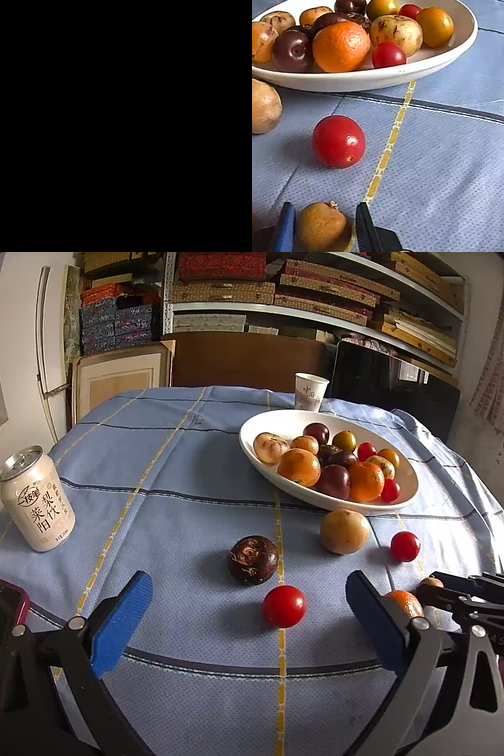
<question>distance from camera to the small brown fruit located at (323, 229)?
[A] 10.4 centimetres [B] 19.2 centimetres [C] 5.6 centimetres [D] 35.6 centimetres</question>
<answer>A</answer>
<question>At what distance from the camera does the spot at pixel (346, 222) appear?
[A] 11.1 centimetres [B] 19.3 centimetres [C] 33.6 centimetres</question>
<answer>A</answer>
<question>How much distance lies between the small brown fruit located at (323, 229) and the white bowl located at (446, 58), point to point?
[A] 13.8 centimetres [B] 54.8 centimetres [C] 27.4 centimetres [D] 6.9 centimetres</question>
<answer>A</answer>
<question>What's the distance to the tan round fruit located at (256, 105) from the camera position?
[A] 59.1 centimetres [B] 15.2 centimetres [C] 29.9 centimetres [D] 116.6 centimetres</question>
<answer>B</answer>
<question>Does the white bowl located at (446, 58) fall at a range of less than 30 centimetres from the camera?
[A] Yes [B] No</question>
<answer>A</answer>
<question>How far away from the viewer does the spot at pixel (325, 250) sit?
[A] 5.1 centimetres [B] 10.2 centimetres [C] 14.5 centimetres [D] 7.2 centimetres</question>
<answer>B</answer>
<question>how far apart the tan round fruit located at (256, 105) and the spot at pixel (267, 56)
[A] 7.1 centimetres [B] 11.8 centimetres</question>
<answer>A</answer>
<question>Along the optical axis, what's the offset from the spot at pixel (361, 248) to the spot at pixel (289, 199)?
[A] 4.1 centimetres [B] 2.8 centimetres</question>
<answer>A</answer>
